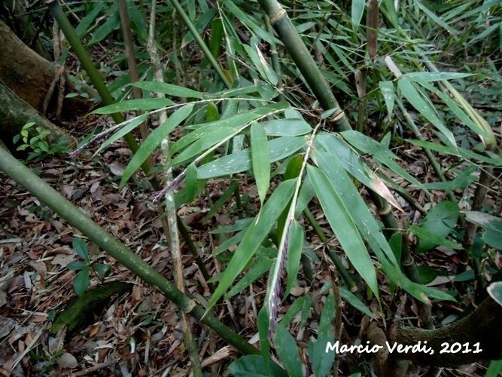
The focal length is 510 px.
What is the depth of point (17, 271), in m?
1.42
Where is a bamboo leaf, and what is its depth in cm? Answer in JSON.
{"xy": [254, 237], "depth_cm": 53.9}
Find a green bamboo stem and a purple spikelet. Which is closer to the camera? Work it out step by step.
Green bamboo stem: pixel (330, 250), depth ≈ 83.4 cm
Purple spikelet: pixel (278, 285), depth ≈ 49.3 cm
Depths: 49.3 < 83.4
Closer: purple spikelet
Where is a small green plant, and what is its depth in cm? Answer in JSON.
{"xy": [85, 267], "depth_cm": 119.7}
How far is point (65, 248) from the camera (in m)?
1.48
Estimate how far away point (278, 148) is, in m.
0.61
